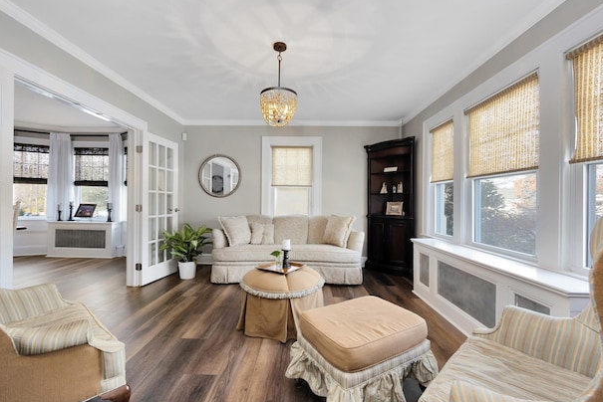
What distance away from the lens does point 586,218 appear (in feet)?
5.49

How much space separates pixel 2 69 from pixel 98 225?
415 centimetres

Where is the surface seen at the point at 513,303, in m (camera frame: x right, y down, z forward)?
(1.51, 0.74, 1.81)

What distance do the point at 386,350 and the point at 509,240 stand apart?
1758mm

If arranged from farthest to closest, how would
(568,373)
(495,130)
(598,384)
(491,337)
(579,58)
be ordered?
(495,130) → (579,58) → (491,337) → (568,373) → (598,384)

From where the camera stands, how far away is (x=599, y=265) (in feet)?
2.22

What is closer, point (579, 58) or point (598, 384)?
point (598, 384)

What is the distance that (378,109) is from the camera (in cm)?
401

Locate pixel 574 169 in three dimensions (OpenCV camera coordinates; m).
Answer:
(1.85, -0.21, 1.72)

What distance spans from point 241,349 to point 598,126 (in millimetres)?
2878

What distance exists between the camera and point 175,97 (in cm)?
360

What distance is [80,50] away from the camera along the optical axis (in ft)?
8.00

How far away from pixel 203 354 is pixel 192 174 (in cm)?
342

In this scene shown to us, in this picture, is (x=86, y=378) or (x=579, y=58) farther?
(x=579, y=58)

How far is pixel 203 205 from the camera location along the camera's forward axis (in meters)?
4.68

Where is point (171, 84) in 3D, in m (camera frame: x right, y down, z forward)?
(-1.62, -1.46, 3.18)

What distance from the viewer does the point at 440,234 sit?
3.39 m

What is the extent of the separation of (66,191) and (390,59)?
6.59m

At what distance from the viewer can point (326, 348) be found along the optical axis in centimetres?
140

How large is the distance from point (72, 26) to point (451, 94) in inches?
151

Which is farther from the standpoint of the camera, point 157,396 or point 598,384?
point 157,396

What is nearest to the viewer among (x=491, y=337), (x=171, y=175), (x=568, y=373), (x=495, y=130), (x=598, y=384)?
(x=598, y=384)

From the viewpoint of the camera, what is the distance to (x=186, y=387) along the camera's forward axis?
1.60 meters
